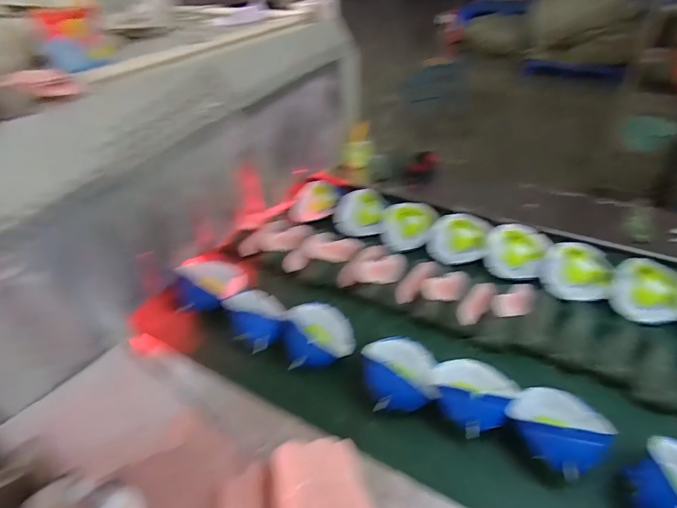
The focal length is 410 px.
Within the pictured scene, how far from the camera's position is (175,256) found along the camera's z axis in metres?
0.89

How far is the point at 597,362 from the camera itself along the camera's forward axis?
0.79 metres

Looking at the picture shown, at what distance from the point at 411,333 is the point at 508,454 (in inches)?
11.98

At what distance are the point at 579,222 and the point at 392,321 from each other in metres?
0.76

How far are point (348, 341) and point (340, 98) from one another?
2.898 feet

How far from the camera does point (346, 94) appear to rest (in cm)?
137.7

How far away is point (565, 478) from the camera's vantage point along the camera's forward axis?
59.7 cm

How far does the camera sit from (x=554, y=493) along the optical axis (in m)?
0.60

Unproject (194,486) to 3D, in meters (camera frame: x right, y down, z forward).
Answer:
(-0.210, 0.340, 0.597)

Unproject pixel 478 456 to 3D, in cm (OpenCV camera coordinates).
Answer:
(22.4, 32.4, 65.7)

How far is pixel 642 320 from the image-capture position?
0.89 metres

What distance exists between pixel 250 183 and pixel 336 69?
568mm

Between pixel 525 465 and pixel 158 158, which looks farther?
pixel 158 158

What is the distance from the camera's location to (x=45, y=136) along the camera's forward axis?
0.60m

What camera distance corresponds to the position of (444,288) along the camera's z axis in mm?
893

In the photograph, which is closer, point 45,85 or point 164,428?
point 45,85

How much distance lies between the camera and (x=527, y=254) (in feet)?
3.29

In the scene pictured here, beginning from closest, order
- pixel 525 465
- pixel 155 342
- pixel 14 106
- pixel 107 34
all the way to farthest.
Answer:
1. pixel 14 106
2. pixel 525 465
3. pixel 155 342
4. pixel 107 34

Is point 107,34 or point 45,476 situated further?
point 107,34

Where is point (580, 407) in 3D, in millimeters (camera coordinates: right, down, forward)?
(406, 258, 690)

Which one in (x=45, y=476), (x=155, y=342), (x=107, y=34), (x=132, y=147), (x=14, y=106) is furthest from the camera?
(x=107, y=34)

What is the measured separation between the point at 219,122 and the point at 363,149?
63.4cm

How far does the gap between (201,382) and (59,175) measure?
426 millimetres
